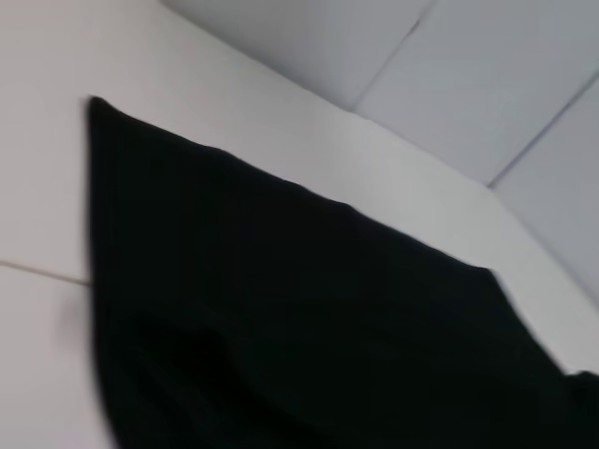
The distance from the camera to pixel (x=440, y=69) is 0.88 m.
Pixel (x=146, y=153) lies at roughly 0.44 m from the camera.
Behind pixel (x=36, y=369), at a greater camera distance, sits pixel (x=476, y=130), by 0.73 m.
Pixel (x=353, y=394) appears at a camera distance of 0.37 m.
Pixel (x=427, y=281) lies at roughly 0.58 m from the camera.
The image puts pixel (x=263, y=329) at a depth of 0.36 m.
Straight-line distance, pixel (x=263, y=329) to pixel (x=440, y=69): 0.65 m.
